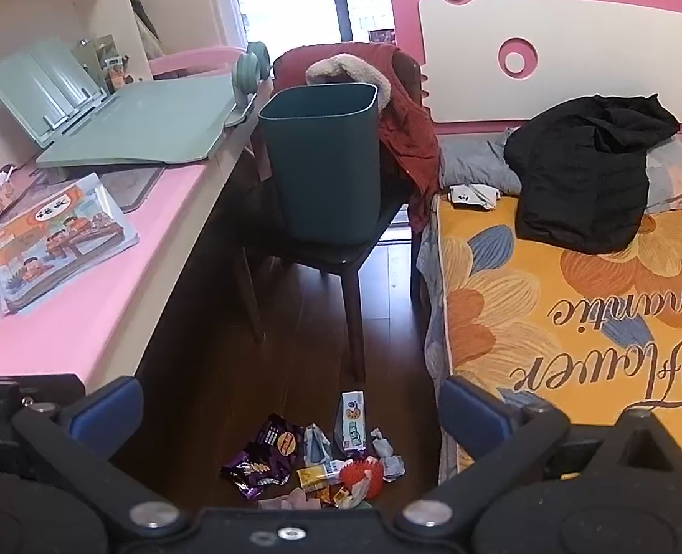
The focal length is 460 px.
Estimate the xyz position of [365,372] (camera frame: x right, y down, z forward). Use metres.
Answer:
(0.072, 0.265, 1.276)

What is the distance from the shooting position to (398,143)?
1.099m

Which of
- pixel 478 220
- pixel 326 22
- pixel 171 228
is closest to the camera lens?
pixel 171 228

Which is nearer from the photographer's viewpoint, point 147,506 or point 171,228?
point 147,506

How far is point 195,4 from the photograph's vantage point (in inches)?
45.04

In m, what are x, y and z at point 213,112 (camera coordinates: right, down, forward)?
(-0.249, -0.328, 0.854)

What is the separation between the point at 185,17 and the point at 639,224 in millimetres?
1365

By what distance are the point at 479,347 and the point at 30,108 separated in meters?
1.006

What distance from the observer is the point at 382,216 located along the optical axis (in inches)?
41.66

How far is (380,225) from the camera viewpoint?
1.033 metres

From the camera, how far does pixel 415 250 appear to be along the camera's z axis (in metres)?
1.333

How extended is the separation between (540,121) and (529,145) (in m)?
0.097

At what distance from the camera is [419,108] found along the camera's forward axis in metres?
1.032

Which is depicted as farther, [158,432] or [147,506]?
[158,432]

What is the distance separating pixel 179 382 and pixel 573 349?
1.081 metres

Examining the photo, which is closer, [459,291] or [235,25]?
[459,291]

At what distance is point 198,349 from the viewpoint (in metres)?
1.408

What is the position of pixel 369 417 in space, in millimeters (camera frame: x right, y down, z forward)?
(76, 362, 1161)

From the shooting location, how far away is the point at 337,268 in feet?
3.185

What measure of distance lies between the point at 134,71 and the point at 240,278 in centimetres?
70.3

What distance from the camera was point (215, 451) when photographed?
1120 millimetres

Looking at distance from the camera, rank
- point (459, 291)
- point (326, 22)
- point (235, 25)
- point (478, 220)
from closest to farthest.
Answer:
point (459, 291) → point (478, 220) → point (235, 25) → point (326, 22)

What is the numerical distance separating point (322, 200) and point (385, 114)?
1.141 ft
